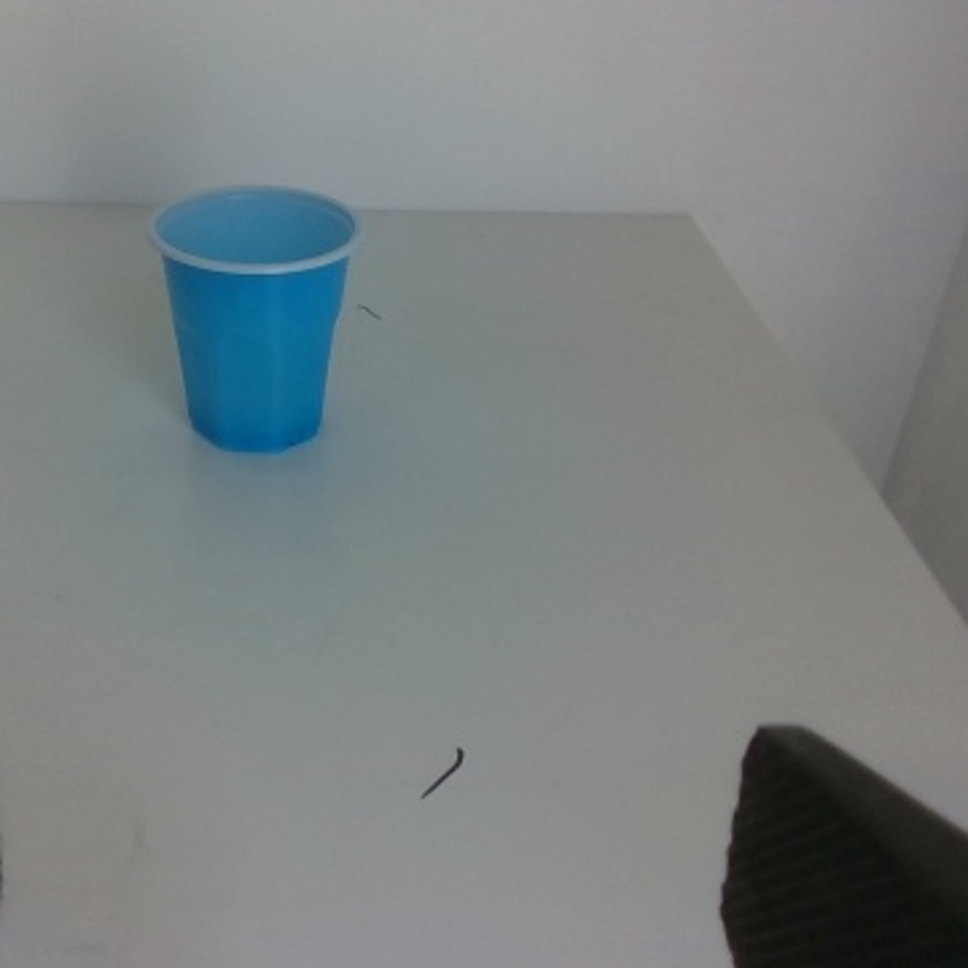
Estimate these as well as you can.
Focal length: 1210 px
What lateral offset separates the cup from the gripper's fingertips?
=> I'd say 26 mm to the left.
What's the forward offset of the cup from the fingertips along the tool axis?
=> Around 343 mm to go.
